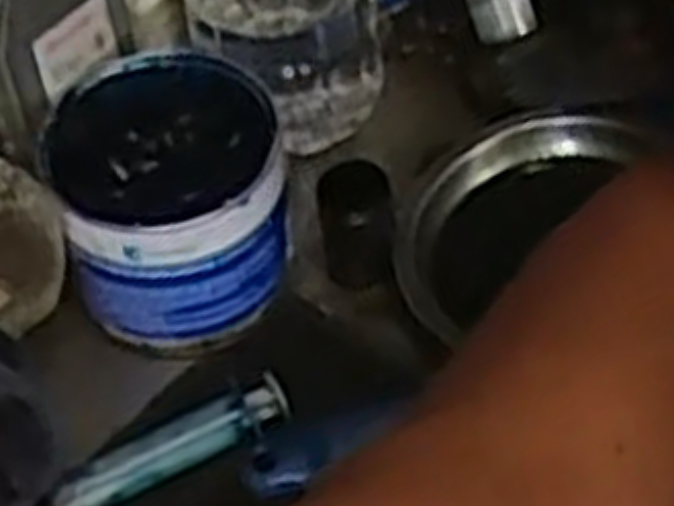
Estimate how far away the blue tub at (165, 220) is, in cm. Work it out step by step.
Edge pixels: (165, 52), (165, 355)
Actual size ≈ 13.5 cm
Apparent size = 355 - 52 = 303 px
Focal length ≈ 1540 px
Depth = focal length * actual size / apparent size = 1540 * 13.5 / 303 = 68.6 cm
